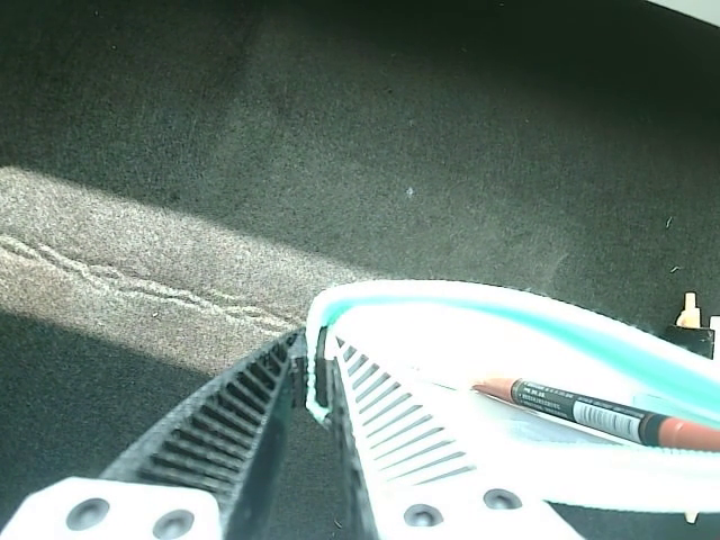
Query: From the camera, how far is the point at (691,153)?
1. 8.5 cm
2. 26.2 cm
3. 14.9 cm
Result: 2.
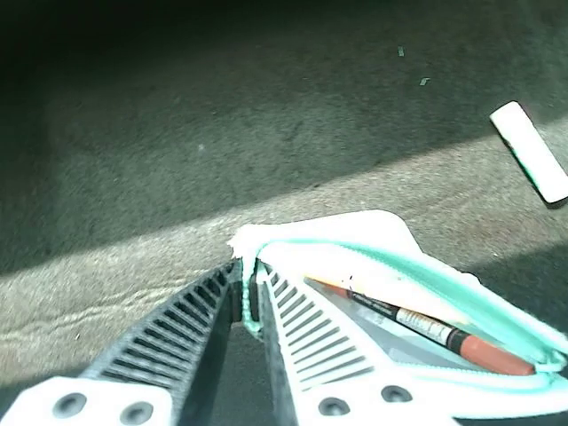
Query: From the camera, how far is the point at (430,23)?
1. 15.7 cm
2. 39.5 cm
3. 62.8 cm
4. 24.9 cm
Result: 4.
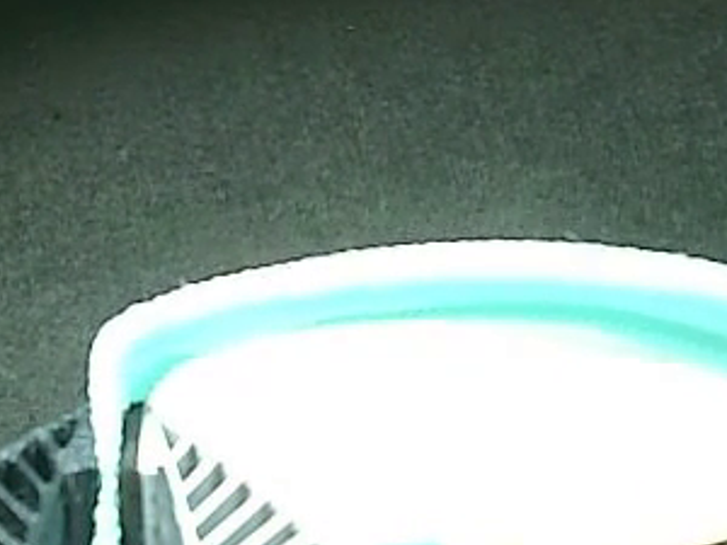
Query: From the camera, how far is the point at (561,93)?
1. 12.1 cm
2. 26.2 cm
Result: 2.
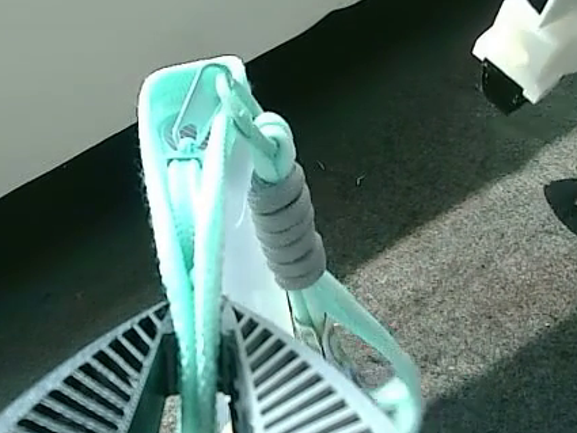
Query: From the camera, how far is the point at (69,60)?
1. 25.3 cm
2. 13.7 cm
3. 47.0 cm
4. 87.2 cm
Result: 3.
